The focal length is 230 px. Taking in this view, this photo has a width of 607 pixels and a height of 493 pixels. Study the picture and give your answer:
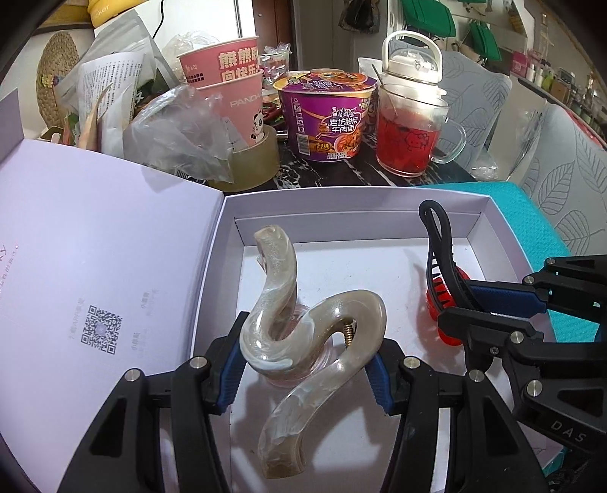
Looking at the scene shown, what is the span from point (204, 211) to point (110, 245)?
64 millimetres

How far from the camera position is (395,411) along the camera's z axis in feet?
0.200

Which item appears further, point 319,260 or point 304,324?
point 319,260

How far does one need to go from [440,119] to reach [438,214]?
0.538 ft

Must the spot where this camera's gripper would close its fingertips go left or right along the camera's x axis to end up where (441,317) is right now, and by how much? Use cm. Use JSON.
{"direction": "right", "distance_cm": 7.4}

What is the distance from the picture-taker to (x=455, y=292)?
0.108m

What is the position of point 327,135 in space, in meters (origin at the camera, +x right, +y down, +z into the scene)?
(0.030, -0.147, 0.257)

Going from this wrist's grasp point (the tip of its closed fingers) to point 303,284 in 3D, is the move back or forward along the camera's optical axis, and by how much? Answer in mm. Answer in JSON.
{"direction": "forward", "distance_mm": 42}

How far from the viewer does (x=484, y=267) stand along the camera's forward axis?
16.4 centimetres

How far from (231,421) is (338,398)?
71 mm

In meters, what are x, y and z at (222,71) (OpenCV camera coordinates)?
(-0.073, -0.171, 0.154)

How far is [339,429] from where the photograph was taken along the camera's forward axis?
11.3cm

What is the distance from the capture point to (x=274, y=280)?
105 millimetres

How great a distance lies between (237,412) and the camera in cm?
12.1

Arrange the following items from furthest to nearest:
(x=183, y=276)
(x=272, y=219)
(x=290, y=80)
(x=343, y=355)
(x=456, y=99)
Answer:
(x=456, y=99) > (x=290, y=80) > (x=272, y=219) > (x=183, y=276) > (x=343, y=355)

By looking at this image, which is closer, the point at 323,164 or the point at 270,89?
the point at 323,164

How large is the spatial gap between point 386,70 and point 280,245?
1.057 feet

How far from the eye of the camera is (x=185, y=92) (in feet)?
0.367

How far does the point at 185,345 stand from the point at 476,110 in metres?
0.667

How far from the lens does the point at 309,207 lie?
16.5 cm

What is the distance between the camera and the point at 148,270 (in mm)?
99

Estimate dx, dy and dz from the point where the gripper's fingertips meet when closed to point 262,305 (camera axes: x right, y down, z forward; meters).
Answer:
(-0.017, -0.014, -0.033)

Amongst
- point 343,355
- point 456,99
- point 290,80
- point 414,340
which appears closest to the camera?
point 343,355

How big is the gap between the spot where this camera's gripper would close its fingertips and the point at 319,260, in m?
0.064

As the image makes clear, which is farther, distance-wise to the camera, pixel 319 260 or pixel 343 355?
pixel 319 260

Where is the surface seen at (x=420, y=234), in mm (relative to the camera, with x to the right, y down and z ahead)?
(105, -20, 188)

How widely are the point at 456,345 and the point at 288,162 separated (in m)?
0.286
